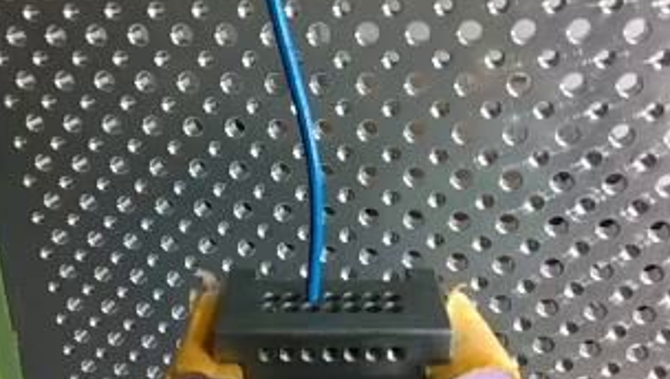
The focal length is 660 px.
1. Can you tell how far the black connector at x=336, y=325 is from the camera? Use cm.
11.5cm
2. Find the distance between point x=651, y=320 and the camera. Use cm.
29.3cm
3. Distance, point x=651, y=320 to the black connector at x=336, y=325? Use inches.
9.0in
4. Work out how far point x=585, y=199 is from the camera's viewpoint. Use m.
0.283m
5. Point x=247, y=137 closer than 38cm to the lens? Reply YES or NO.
YES
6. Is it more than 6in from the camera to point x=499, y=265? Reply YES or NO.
YES
